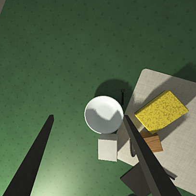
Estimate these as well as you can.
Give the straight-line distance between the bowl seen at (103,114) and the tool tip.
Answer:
30.7cm from the fingertips.
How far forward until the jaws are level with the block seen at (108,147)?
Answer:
The block seen at (108,147): 14.9cm.
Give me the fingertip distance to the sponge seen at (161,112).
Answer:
30.5cm.
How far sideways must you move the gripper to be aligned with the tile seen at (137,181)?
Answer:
17.0cm to the right or so.
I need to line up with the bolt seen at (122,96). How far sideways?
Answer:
My estimate is 11.7cm to the right.
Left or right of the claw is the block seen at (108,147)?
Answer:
Right, judging by the image.
